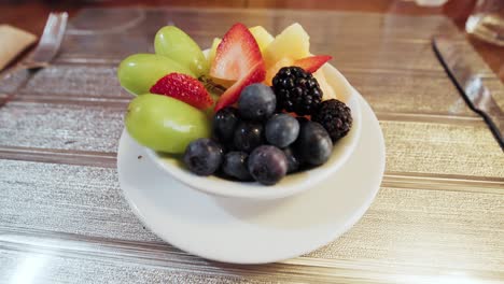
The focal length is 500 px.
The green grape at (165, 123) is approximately 26mm in width.
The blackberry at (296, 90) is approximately 24mm in width.
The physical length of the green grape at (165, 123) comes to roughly 41mm.
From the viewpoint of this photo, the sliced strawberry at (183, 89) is 254mm away.
